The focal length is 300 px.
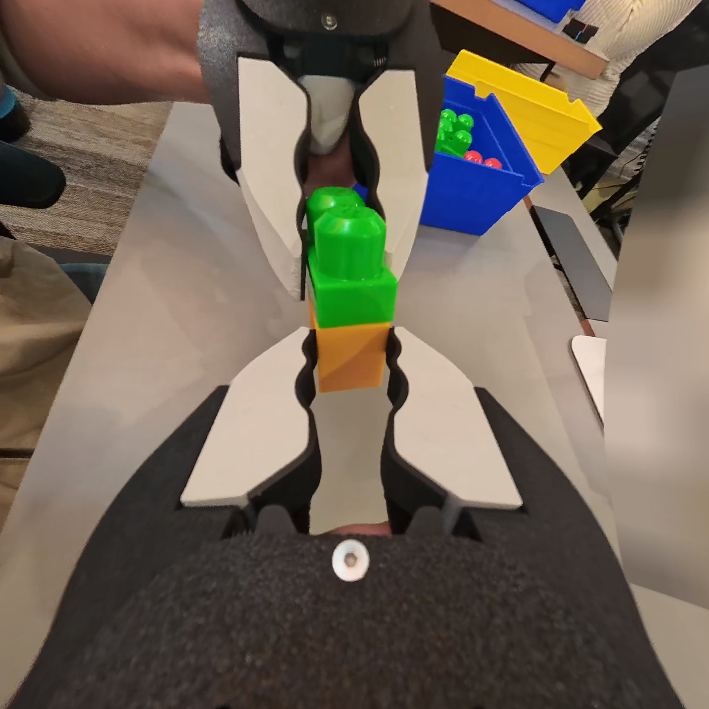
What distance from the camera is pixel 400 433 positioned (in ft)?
0.253

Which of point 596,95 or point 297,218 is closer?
point 297,218

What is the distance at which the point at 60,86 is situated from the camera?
24.8cm

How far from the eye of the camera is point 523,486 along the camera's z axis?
2.55 inches

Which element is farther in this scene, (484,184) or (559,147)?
(559,147)

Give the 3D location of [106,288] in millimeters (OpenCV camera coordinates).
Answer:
(-213, -57, 256)

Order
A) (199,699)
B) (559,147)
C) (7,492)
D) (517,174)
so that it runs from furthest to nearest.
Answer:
(559,147), (517,174), (7,492), (199,699)

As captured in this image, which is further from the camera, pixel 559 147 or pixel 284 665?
pixel 559 147

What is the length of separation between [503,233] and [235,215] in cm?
41.0

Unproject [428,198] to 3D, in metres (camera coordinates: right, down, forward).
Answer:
(0.097, -0.203, 0.387)

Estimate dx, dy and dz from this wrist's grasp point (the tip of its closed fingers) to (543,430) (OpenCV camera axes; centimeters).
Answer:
(21.0, 9.3, 18.7)

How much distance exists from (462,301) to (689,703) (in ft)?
1.338

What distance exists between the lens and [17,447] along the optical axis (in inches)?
9.68

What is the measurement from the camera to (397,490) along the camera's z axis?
74mm

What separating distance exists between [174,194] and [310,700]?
406 mm

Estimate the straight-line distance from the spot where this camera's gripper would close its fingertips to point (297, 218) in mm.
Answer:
56

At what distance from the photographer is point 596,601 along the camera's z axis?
48mm

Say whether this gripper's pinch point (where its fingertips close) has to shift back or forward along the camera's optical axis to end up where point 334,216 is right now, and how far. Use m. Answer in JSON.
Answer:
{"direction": "back", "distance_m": 0.041}

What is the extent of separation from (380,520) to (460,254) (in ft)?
1.183

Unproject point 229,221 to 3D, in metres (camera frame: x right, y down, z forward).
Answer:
(-0.138, -0.147, 0.329)

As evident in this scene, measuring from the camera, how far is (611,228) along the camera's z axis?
2289 millimetres

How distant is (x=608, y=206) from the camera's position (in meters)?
1.030

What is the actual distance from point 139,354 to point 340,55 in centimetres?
23.9

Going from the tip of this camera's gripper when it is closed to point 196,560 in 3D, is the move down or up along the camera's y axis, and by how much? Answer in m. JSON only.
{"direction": "down", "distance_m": 0.043}

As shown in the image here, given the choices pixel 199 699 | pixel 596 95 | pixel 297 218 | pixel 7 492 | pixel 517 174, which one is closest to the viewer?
pixel 199 699

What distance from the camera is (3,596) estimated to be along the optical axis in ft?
0.537

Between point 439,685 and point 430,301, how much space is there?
1.172ft
